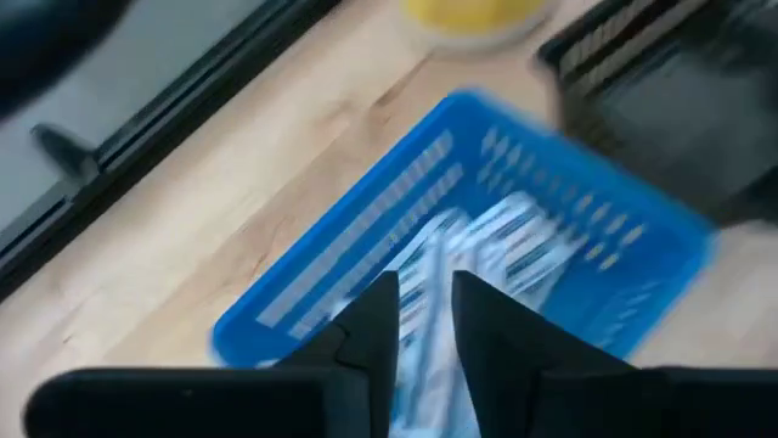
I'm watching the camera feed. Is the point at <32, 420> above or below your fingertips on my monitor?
Below

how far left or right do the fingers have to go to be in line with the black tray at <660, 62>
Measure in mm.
Right by 144 mm

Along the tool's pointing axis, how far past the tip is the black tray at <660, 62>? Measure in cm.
15 cm

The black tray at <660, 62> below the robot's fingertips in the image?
No

